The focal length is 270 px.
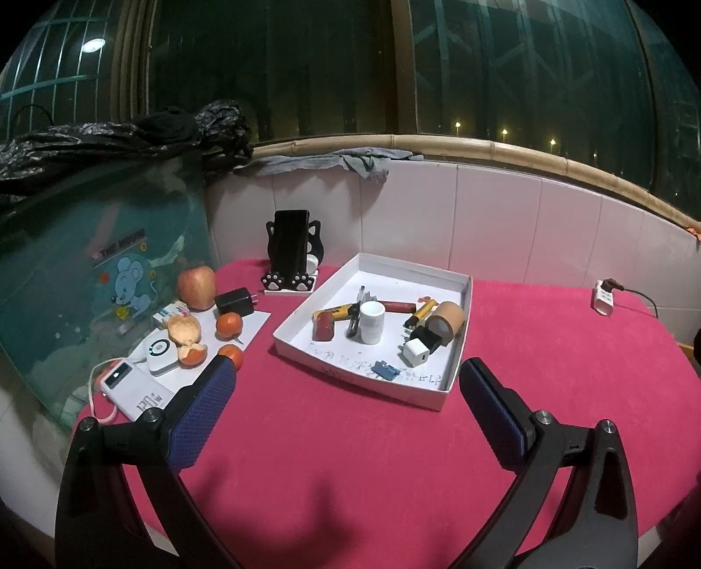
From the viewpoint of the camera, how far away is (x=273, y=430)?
0.911 feet

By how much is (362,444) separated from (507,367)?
0.792ft

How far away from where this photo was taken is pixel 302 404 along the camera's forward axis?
1.027 feet

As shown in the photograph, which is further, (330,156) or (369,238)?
(369,238)

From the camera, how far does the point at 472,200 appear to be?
48.8cm

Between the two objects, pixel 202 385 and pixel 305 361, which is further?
pixel 305 361

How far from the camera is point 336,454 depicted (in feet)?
0.832

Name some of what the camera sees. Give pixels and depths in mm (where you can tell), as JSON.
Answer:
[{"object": "cat holder", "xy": [290, 256], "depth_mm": 528}, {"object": "white tray", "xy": [456, 377]}, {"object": "apple", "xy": [196, 287], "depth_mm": 445}, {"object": "white charger cube", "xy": [416, 353], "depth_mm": 347}, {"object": "black charger", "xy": [235, 301], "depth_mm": 444}, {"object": "blue clip", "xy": [386, 371], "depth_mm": 343}]

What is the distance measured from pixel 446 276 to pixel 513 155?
1.022 ft

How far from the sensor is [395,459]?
245 mm

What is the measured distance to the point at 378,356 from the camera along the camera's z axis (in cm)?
38.0

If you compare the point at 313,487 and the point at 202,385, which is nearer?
the point at 202,385

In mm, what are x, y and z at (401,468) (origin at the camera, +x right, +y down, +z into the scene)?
(58, 193, 235)

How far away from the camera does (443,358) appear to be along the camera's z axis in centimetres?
36.9

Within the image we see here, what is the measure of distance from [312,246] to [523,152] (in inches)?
20.24

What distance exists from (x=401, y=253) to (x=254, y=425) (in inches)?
17.51

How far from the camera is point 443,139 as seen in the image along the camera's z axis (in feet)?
1.545

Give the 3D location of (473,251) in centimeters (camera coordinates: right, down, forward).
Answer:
(27.5, -7.6, 53.8)
